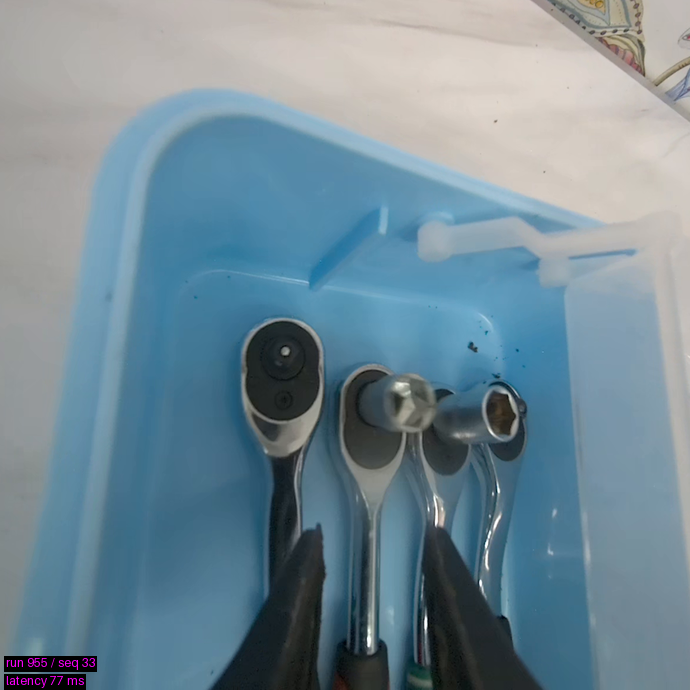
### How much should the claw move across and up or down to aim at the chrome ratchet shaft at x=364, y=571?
Left by 0.3 centimeters, down by 3.4 centimeters

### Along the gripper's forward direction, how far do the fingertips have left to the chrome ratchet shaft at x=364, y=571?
Around 1.9 centimeters

